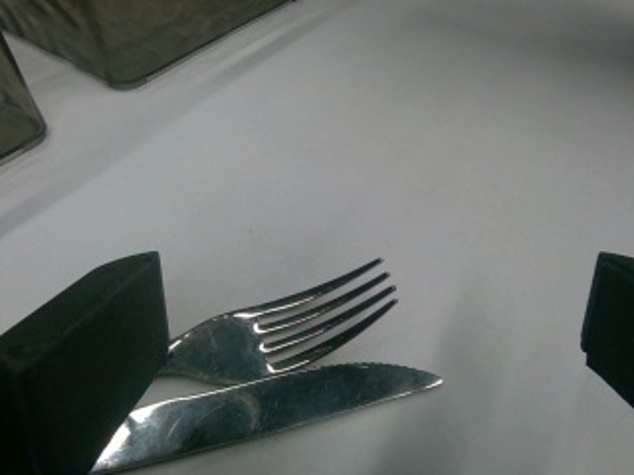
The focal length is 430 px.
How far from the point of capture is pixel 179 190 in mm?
170

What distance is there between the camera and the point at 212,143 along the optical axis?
0.189 meters

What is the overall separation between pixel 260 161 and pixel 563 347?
13.5 centimetres

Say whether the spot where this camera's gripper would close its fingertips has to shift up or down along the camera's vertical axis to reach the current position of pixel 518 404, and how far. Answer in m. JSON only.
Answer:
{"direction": "down", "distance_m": 0.044}

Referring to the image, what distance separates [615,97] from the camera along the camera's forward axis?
0.246 m

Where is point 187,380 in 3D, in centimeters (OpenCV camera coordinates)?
(-3.7, 4.1, 12.5)

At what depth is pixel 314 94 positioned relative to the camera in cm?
21.9

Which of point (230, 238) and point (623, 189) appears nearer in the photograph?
point (230, 238)

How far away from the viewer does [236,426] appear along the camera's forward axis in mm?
115

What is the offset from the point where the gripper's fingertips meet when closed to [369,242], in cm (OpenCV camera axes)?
(0.6, -0.6, 4.9)

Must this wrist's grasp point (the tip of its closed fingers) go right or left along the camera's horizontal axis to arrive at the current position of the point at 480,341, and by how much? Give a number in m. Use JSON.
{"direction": "right", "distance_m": 0.040}

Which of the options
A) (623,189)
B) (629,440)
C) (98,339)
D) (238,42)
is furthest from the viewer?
(238,42)

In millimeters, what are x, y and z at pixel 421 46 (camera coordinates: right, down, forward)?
(64, -118, 262)

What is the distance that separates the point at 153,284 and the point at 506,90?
0.230 metres

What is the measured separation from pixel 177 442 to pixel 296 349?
0.133 feet

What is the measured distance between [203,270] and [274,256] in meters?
0.025

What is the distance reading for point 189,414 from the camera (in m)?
0.117

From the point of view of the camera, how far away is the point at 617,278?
75 millimetres

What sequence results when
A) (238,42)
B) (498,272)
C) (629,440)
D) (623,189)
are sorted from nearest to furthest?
(629,440)
(498,272)
(623,189)
(238,42)

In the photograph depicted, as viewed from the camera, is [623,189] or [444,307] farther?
[623,189]

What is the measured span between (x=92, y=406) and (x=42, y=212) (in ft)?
0.393

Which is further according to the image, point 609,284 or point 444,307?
point 444,307

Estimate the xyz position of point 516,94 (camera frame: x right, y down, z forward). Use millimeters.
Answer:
(113, -81, 237)

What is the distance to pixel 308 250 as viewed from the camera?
15.7 centimetres

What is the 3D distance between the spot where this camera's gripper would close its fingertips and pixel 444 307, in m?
0.048

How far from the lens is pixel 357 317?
0.464 ft

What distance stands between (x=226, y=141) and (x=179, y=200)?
39mm
